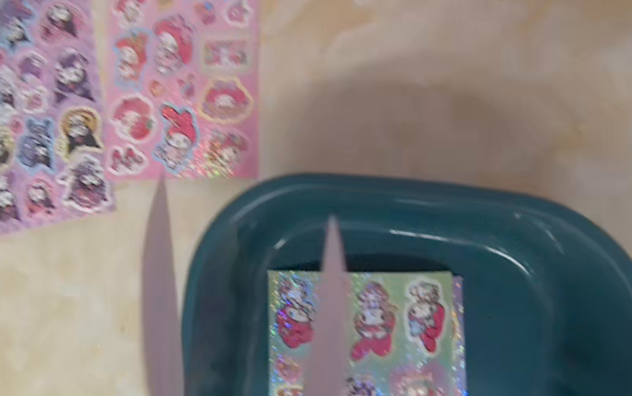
<question>Depth reading at pixel (333, 65) (millimetres)? No need to be exact.</question>
<answer>267</answer>
<question>Which is the closer of the two, pixel (14, 113) or pixel (406, 325)?</question>
<answer>pixel (406, 325)</answer>
<question>Determine whether pixel (219, 237) or pixel (300, 31) is closer to the camera.</question>
<answer>pixel (219, 237)</answer>
<question>How far is pixel (14, 113) from pixel (630, 344) (millimetres)? No need to be exact.</question>
<answer>312</answer>
<question>Which one's nearer, pixel (47, 240) or pixel (630, 344)?</question>
<answer>pixel (630, 344)</answer>
<question>Work out how far pixel (300, 31) is from pixel (406, 325). In millimetres, please. No need to be exact.</question>
<answer>144</answer>
